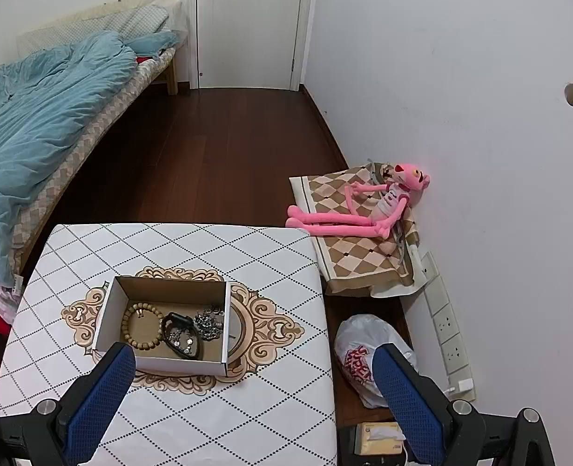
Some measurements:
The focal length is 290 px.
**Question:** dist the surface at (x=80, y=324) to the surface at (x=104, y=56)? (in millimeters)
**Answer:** Roughly 1420 millimeters

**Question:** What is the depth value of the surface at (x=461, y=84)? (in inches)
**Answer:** Roughly 23.0 inches

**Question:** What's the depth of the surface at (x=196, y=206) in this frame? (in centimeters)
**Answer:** Roughly 122.0 centimeters

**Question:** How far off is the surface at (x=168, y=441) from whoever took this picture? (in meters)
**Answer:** Roughly 0.285 meters

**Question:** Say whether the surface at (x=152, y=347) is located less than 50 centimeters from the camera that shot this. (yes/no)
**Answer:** Yes

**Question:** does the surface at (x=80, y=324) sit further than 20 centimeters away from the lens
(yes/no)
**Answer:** Yes

